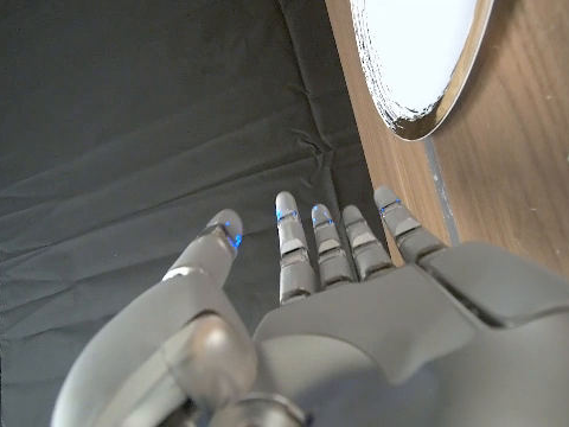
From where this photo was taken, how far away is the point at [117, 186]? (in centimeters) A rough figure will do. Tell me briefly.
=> Roughly 59 centimeters.
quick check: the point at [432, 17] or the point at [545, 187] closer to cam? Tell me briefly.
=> The point at [545, 187] is in front.
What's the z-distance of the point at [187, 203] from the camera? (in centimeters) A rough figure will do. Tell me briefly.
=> Depth: 55 centimeters.
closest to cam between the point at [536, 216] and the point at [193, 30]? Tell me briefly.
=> Should be the point at [536, 216].
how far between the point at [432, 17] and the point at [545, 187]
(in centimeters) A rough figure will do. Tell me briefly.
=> 13 centimeters or so.
